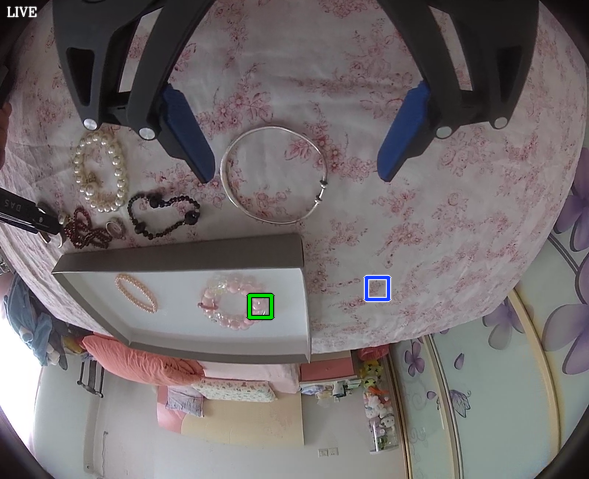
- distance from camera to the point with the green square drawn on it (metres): 0.22
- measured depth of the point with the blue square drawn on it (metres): 0.23
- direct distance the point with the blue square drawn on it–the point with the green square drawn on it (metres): 0.12
